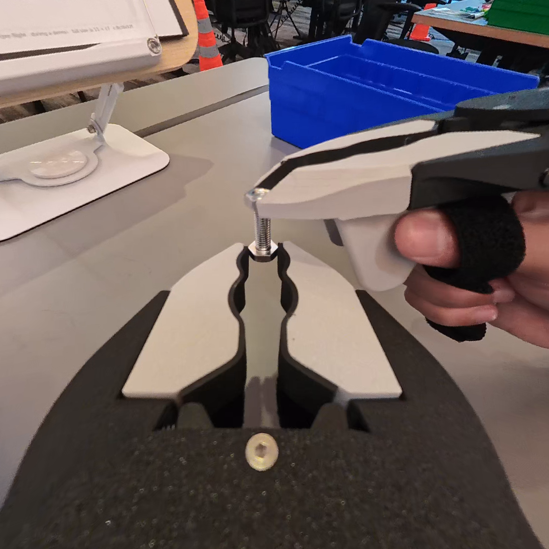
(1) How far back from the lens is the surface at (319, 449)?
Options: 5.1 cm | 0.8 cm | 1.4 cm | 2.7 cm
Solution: 5.1 cm
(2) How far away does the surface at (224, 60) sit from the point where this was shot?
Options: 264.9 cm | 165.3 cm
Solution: 264.9 cm
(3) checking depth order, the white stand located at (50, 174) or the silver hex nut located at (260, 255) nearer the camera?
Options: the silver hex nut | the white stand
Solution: the silver hex nut
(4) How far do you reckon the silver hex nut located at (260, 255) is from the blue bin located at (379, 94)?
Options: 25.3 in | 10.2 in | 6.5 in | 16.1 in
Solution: 10.2 in
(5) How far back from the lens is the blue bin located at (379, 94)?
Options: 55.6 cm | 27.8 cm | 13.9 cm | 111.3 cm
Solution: 27.8 cm
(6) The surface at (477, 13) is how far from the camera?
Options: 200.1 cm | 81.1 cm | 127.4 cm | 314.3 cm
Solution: 127.4 cm
